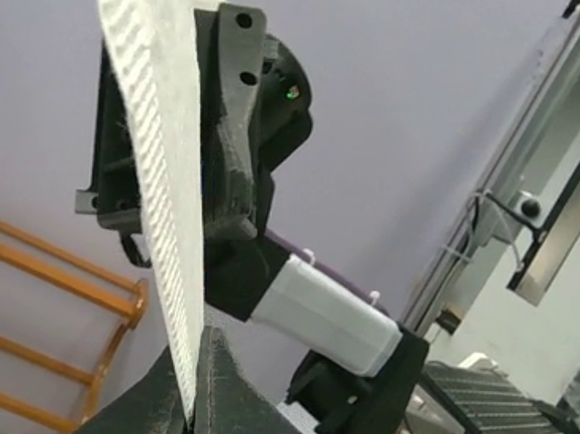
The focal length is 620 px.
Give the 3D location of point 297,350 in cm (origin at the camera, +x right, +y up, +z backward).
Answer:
(1.0, -17.6, -81.5)

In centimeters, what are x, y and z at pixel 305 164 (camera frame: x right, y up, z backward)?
(1.8, 6.3, -77.8)

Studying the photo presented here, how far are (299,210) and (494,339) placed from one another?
8.603 ft

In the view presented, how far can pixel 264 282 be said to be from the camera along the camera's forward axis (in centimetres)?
41.6

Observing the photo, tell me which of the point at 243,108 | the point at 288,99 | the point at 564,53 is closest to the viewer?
the point at 243,108

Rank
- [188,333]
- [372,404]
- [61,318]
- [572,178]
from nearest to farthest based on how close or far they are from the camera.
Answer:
[188,333] → [372,404] → [572,178] → [61,318]

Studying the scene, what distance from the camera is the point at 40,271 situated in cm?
63.2

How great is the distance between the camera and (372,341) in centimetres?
51.3

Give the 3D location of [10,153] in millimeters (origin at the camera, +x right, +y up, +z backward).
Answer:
(-327, 75, -706)

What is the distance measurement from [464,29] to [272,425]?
776 millimetres

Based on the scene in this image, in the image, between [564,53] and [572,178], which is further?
[564,53]

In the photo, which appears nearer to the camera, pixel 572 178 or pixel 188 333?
pixel 188 333

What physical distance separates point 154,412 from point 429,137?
753 mm

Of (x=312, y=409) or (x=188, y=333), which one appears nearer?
(x=188, y=333)

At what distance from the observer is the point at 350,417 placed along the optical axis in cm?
53.6

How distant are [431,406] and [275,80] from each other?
1.624ft

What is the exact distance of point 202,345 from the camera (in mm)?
127

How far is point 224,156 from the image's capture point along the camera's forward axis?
225 mm

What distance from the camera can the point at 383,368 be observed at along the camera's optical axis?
529 millimetres

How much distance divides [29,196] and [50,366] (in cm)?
21.3

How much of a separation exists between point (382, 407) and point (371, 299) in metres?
0.093

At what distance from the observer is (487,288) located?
3363mm

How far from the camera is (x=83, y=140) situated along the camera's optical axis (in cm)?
71.9
